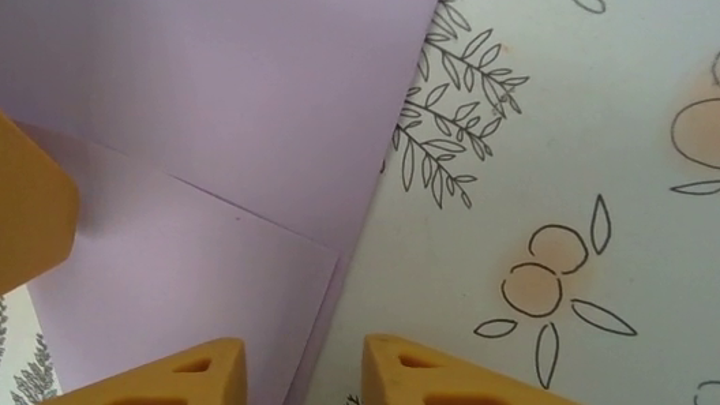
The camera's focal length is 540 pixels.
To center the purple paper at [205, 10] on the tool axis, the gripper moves 1.9 cm to the left and 5.4 cm up.
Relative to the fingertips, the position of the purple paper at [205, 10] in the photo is higher.
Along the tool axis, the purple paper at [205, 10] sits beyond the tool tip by 3.8 cm.
